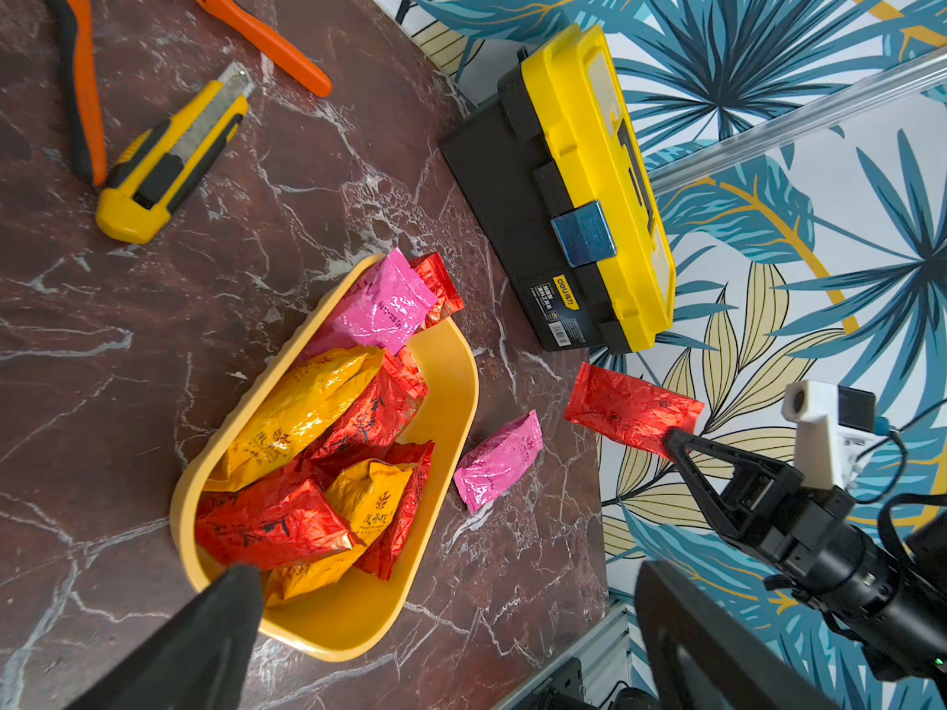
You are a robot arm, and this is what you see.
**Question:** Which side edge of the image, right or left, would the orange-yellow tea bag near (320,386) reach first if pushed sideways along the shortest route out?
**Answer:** left

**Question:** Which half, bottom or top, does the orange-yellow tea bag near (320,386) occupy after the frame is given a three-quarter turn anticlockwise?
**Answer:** top

